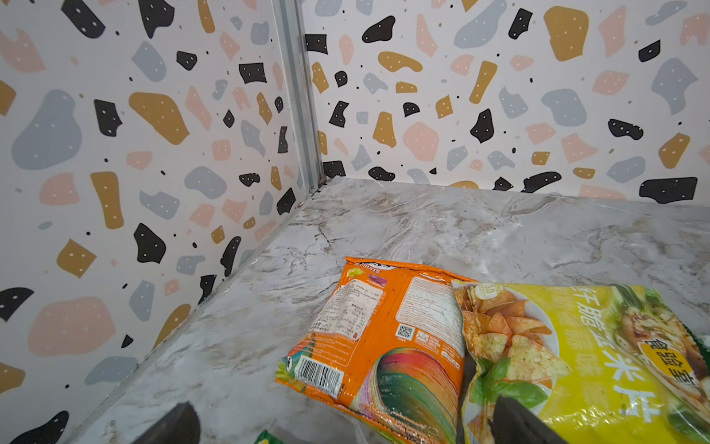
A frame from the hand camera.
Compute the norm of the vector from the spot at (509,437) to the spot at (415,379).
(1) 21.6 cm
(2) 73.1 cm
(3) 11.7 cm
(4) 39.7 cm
3
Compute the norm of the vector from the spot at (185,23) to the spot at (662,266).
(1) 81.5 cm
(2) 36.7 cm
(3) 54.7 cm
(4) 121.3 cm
3
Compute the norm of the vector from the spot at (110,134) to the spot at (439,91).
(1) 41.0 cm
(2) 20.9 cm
1
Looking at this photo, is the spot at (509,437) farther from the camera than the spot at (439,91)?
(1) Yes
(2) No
2
